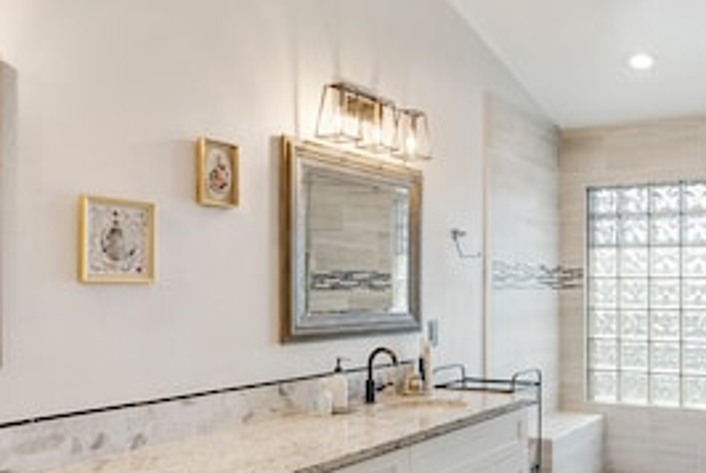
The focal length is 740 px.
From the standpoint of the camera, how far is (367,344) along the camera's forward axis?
313 centimetres

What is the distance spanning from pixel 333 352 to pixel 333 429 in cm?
57

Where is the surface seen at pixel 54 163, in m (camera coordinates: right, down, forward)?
(-0.75, -0.17, 2.18)

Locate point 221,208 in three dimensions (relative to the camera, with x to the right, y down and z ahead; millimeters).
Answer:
(-402, -75, 2603)

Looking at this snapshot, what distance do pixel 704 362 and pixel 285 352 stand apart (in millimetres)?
2743

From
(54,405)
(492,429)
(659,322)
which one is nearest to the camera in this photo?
(54,405)

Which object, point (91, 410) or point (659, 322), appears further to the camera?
point (659, 322)

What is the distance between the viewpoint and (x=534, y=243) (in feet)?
14.4

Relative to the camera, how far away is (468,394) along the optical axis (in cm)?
317

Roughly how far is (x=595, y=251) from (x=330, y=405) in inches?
101

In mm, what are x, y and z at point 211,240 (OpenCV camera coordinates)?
(-433, 29, 2572)

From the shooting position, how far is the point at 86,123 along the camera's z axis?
7.41 ft

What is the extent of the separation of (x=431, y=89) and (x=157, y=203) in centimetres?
160

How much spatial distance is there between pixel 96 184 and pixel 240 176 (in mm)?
522

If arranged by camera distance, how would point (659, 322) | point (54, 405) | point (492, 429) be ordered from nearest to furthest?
point (54, 405)
point (492, 429)
point (659, 322)

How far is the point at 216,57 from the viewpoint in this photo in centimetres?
264

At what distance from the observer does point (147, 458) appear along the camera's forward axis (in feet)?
7.07

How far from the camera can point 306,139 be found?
9.58ft

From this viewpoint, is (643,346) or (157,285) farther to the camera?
(643,346)

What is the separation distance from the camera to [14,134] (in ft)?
6.93

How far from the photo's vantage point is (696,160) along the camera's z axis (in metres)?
4.22

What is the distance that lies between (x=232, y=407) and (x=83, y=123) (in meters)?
0.97

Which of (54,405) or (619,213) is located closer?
(54,405)
